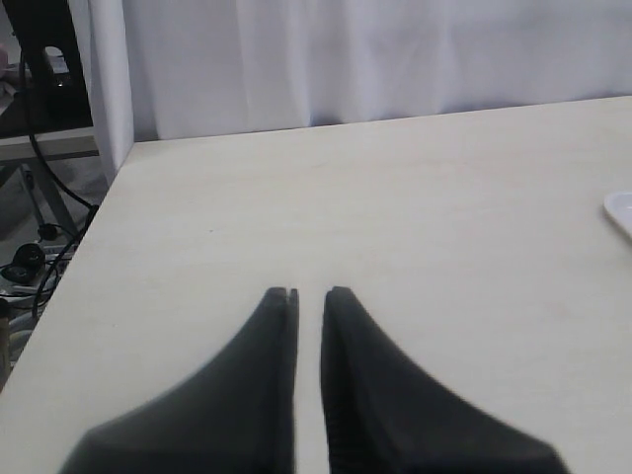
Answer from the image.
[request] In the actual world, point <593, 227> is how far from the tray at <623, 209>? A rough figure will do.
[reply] 4 centimeters
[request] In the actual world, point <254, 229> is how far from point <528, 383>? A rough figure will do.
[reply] 27 centimeters
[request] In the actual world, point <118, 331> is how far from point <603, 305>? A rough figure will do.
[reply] 36 centimeters
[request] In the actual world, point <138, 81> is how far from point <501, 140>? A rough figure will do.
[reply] 46 centimeters
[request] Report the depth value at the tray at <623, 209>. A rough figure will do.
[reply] 46 centimeters
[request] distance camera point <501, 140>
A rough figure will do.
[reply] 60 centimeters
